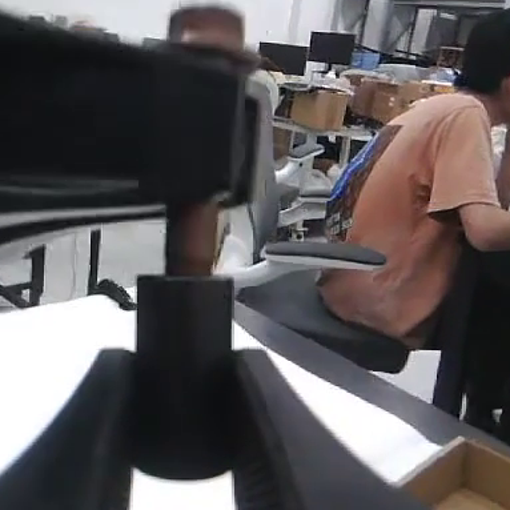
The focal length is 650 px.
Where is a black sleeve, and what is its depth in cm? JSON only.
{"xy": [181, 325], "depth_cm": 11.2}
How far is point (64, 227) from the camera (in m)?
0.136
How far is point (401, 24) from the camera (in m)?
5.982
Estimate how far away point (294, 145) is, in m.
3.600
